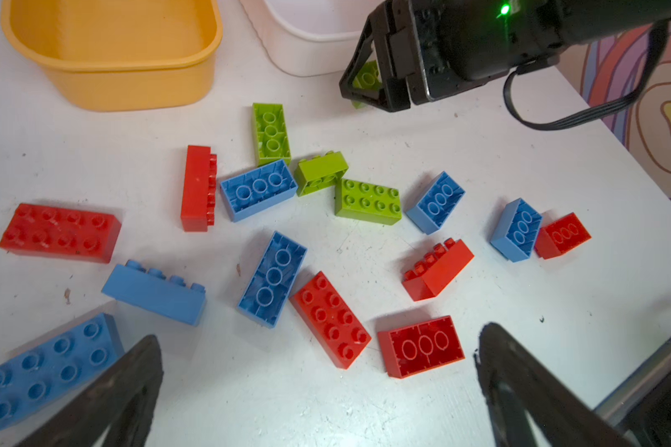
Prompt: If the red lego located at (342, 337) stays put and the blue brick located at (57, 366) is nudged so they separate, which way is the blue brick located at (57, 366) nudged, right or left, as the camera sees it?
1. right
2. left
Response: 2. left

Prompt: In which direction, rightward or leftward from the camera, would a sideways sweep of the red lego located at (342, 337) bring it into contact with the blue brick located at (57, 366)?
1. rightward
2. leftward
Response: 2. leftward

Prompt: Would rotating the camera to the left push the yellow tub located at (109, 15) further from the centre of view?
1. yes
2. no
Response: 2. no

